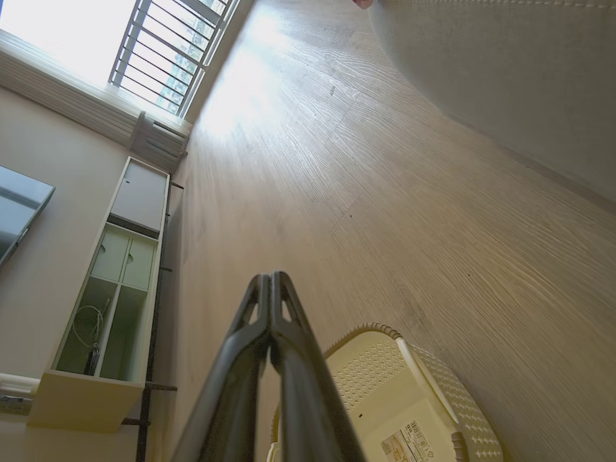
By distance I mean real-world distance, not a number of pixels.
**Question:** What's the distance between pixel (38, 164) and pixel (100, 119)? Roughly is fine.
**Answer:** 104 cm

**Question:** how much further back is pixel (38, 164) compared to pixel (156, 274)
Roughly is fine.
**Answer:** 63 cm

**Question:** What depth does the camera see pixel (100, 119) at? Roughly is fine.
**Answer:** 310 cm

